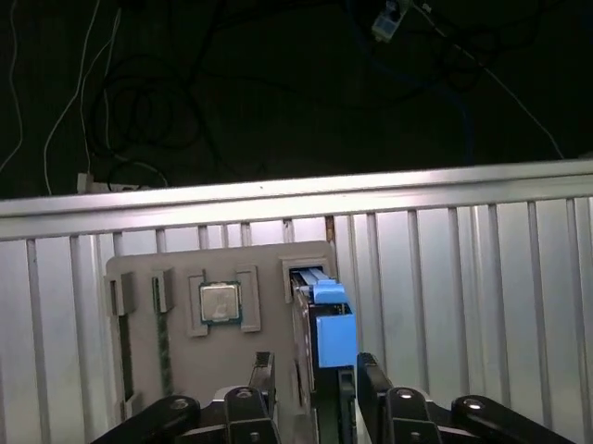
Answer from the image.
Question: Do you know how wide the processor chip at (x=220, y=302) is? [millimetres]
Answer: Roughly 36 mm.

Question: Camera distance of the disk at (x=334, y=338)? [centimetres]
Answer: Roughly 18.7 cm.

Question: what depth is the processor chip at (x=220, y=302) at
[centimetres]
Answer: Roughly 32.3 cm.

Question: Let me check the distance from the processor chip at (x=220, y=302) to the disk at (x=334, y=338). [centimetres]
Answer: Roughly 16.2 cm.

